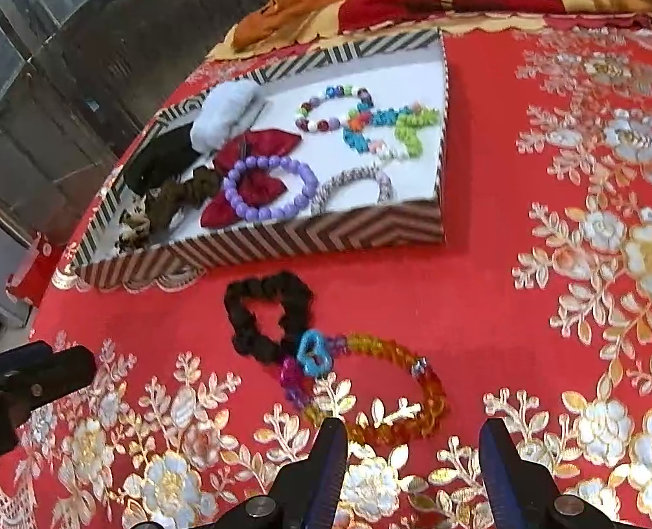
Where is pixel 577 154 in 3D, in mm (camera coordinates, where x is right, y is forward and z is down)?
(160, 219, -80)

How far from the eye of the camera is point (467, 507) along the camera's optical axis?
13.6 cm

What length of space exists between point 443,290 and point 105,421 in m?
0.25

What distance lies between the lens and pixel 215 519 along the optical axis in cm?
17.6

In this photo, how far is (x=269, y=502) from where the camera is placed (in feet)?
0.24

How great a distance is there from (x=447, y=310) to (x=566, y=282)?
64 millimetres

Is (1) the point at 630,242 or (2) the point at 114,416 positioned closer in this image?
(1) the point at 630,242

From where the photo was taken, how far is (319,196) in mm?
260

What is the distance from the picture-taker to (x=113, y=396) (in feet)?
0.84

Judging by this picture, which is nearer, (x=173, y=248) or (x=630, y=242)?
(x=630, y=242)

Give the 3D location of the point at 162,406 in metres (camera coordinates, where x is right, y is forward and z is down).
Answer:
(-0.109, 0.232, 0.085)

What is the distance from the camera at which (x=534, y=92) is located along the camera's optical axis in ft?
0.89

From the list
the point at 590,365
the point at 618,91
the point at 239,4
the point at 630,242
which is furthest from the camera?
the point at 239,4

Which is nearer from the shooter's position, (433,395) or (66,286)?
(433,395)

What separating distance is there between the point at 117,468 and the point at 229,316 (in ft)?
0.44

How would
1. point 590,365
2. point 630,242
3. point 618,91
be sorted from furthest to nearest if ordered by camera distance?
1. point 618,91
2. point 630,242
3. point 590,365

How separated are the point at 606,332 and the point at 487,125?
176 millimetres

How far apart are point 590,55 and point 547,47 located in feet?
0.14

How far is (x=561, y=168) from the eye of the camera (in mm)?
217

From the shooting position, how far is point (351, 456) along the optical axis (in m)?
0.17

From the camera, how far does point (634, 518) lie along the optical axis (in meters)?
0.10

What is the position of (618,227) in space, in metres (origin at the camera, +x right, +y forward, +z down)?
(0.160, 0.179, -0.027)

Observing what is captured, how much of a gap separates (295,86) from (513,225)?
282mm
